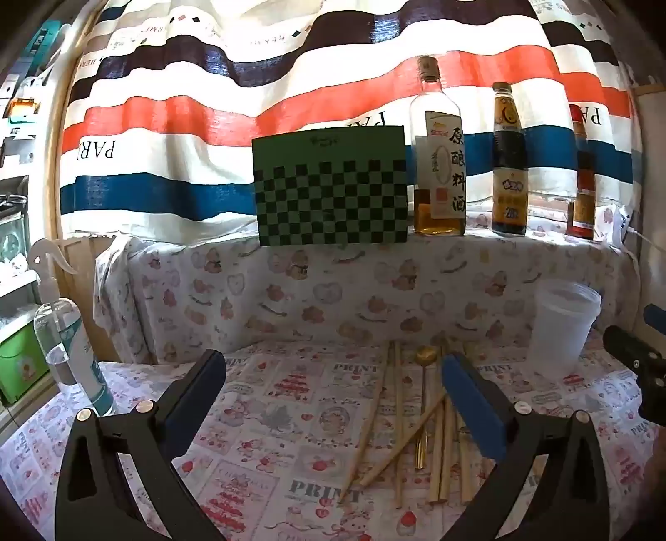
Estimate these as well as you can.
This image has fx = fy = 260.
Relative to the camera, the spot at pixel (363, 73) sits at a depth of 300 millimeters.
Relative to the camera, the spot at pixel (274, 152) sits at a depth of 260 millimeters.
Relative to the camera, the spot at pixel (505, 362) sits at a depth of 261 millimeters.
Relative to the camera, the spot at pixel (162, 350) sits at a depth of 375 millimeters.
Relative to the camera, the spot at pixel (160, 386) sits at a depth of 258 millimeters.
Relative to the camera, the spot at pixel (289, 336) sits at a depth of 355 millimeters.
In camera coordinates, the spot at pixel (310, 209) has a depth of 278 millimeters.
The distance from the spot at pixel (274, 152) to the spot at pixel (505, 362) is 383 millimeters.
